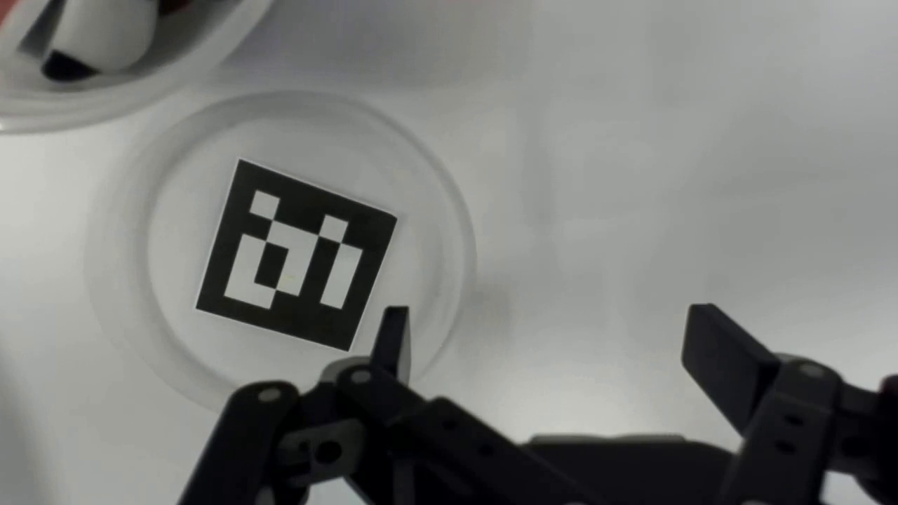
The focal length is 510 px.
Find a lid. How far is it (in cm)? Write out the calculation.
Location: (282, 221)
Edges: (85, 274), (468, 216)
Apparent size = sqrt((468 - 85)^2 + (274 - 216)^2) = 387 px
True size ≈ 13.3 cm
Distance from the camera = focal length * true size / apparent size = 510 * 13.3 / 387 = 17.5 cm
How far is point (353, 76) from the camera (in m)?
0.168
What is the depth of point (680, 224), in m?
0.197
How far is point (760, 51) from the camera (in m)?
0.181
